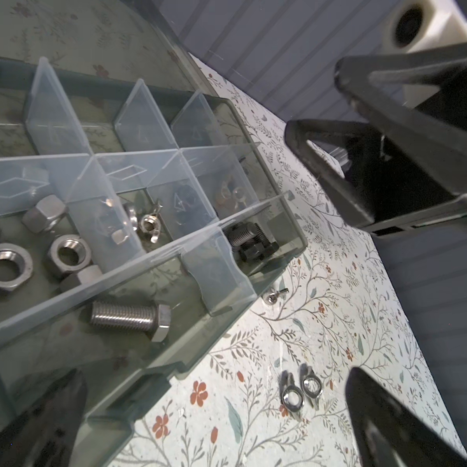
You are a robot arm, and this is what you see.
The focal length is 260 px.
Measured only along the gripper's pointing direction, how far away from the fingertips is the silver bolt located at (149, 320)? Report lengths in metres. ~0.068 m
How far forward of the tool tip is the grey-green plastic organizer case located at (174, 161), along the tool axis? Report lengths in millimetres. ~148 mm
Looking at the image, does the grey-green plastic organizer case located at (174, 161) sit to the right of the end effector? no
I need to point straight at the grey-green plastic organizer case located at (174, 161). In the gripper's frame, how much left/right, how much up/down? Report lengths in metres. left 0.032 m, then up 0.042 m
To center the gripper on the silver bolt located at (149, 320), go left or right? left
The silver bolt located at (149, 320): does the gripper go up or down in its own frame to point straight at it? down
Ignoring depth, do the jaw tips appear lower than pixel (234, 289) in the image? yes
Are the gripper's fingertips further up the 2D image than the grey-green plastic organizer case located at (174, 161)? no
